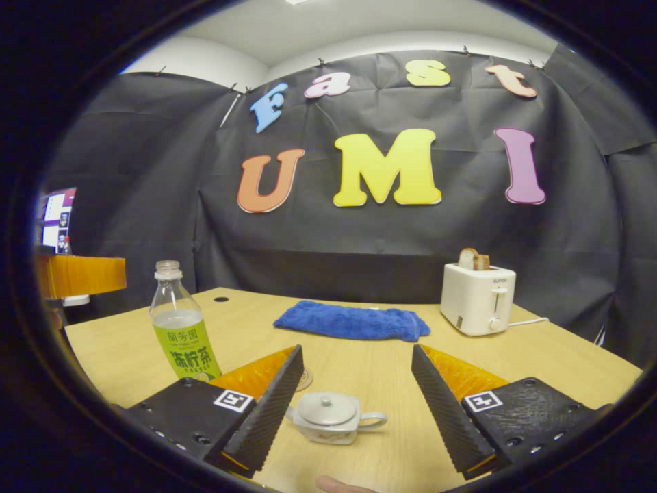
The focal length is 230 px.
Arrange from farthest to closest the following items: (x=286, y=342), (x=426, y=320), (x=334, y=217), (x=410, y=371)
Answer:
(x=334, y=217) → (x=426, y=320) → (x=286, y=342) → (x=410, y=371)

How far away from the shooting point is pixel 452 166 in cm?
58.6

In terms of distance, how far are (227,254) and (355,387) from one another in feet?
2.878

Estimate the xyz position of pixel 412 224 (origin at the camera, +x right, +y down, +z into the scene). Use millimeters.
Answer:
(252, -81, 648)

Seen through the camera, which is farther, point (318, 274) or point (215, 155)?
point (215, 155)

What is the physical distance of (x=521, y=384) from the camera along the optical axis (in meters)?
0.050

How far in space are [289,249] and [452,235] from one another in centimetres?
55.5

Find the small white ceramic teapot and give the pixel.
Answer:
(335, 418)

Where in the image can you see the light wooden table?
(536,363)

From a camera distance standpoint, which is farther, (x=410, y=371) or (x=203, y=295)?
(x=203, y=295)

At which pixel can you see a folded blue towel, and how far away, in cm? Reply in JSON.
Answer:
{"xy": [351, 320], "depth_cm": 52.1}

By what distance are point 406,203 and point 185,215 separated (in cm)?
101.6

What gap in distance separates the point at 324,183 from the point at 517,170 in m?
0.657

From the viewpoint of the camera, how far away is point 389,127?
0.678 meters

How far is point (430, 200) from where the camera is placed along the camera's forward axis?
621mm

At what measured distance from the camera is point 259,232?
869 mm

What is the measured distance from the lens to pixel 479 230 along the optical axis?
56.0 centimetres

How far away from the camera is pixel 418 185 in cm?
63.6

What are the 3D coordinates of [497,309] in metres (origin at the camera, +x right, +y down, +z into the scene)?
(0.346, 0.141, 0.351)

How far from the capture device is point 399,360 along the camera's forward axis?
0.332 metres
